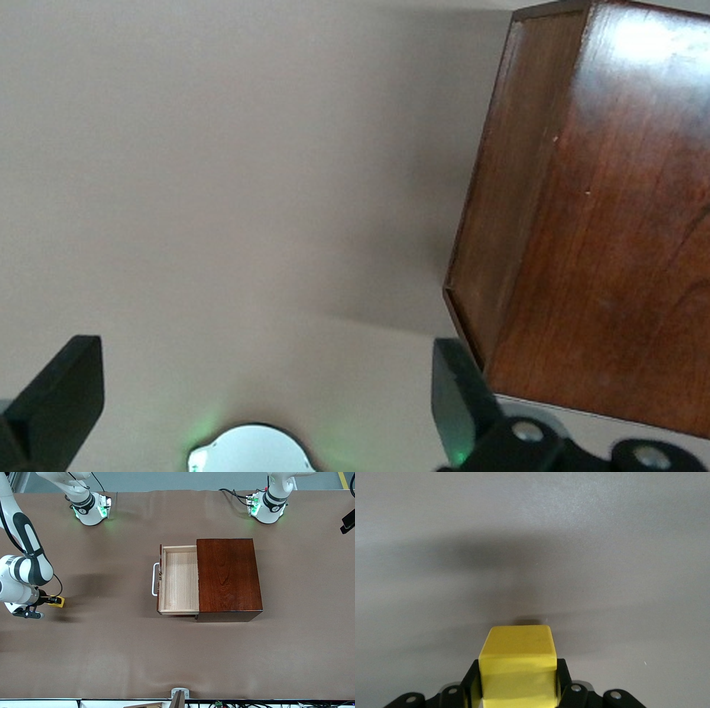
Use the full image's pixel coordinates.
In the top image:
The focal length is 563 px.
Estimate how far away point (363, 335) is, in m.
0.72
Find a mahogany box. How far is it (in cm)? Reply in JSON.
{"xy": [624, 221], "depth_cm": 45.2}
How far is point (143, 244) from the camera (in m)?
0.72
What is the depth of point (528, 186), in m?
0.48
